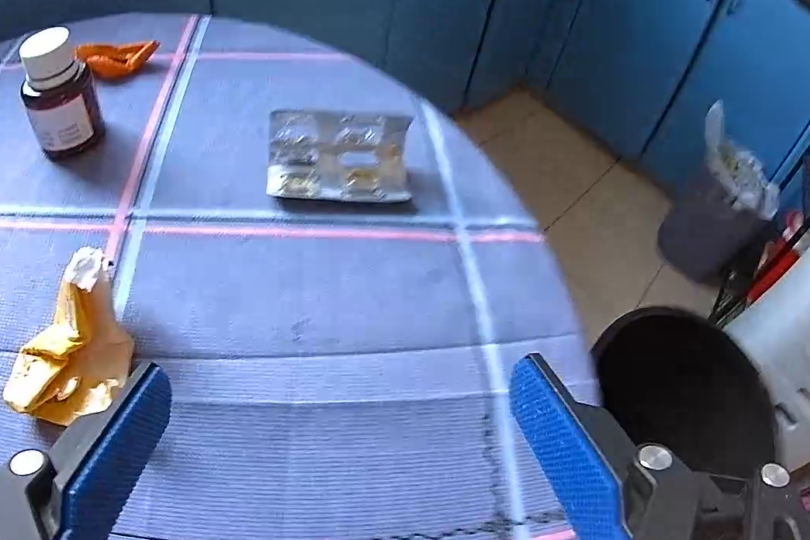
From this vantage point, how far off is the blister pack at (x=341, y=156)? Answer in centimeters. 24.4cm
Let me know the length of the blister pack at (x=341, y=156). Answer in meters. 0.073m
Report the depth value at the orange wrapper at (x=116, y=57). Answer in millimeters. 300mm
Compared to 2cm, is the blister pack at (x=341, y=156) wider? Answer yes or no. yes
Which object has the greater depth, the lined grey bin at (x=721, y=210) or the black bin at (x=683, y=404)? the lined grey bin
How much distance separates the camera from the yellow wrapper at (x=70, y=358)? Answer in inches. 6.3in
